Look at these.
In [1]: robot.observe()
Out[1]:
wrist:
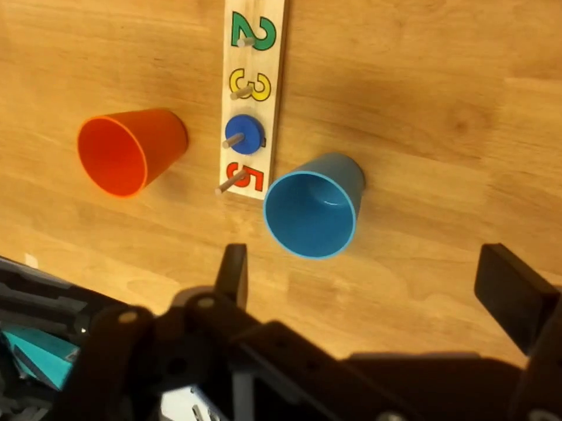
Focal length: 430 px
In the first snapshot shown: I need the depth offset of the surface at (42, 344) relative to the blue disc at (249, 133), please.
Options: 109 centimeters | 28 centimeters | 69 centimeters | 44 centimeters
69 centimeters
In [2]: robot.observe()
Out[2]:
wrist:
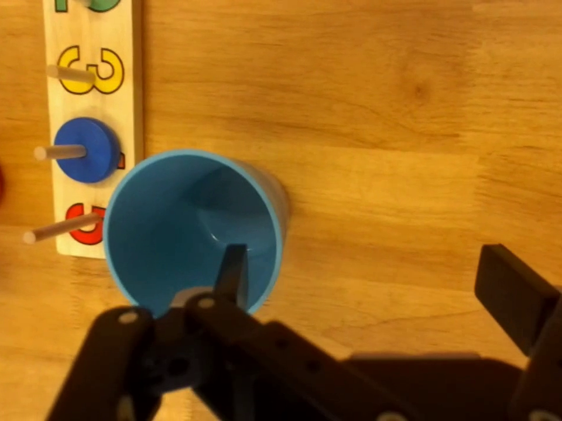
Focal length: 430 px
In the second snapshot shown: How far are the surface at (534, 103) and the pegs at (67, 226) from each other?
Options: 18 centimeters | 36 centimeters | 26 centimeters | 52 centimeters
26 centimeters
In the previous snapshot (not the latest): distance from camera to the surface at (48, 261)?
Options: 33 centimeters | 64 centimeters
64 centimeters
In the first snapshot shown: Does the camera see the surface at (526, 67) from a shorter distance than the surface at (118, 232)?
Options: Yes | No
Yes
